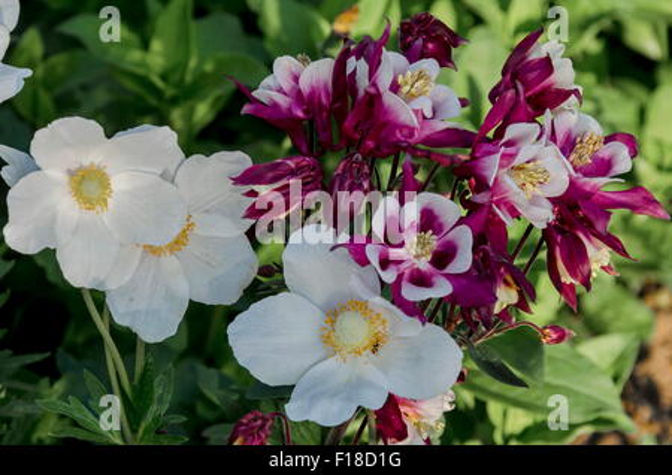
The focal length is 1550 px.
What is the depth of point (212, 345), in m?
0.655
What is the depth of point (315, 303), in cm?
46.2
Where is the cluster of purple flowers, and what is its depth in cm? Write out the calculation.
Position in the image: (483, 166)
Edges: (241, 85), (668, 217)
Apparent size = sqrt((668 - 241)^2 + (217 - 85)^2) = 447 px
Physical size ≈ 12.8 cm
Depth = focal length * physical size / apparent size = 1550 * 12.8 / 447 = 44.4 cm
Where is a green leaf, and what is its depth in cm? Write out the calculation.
Position in the image: (563, 383)
Edges: (462, 384), (618, 395)
Apparent size = sqrt((618 - 462)^2 + (395 - 384)^2) = 156 px
Physical size ≈ 6.0 cm
Depth = focal length * physical size / apparent size = 1550 * 6.0 / 156 = 59.6 cm
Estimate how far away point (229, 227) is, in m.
0.482
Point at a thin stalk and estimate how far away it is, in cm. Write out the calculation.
Position in the image: (115, 383)
Edges: (105, 306), (127, 441)
Apparent size = sqrt((127 - 105)^2 + (441 - 306)^2) = 137 px
Physical size ≈ 4.4 cm
Depth = focal length * physical size / apparent size = 1550 * 4.4 / 137 = 49.8 cm
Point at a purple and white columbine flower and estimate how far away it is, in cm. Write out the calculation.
Position in the image: (420, 245)
Edges: (417, 196), (426, 297)
Apparent size = sqrt((426 - 417)^2 + (297 - 196)^2) = 101 px
Physical size ≈ 2.9 cm
Depth = focal length * physical size / apparent size = 1550 * 2.9 / 101 = 44.5 cm
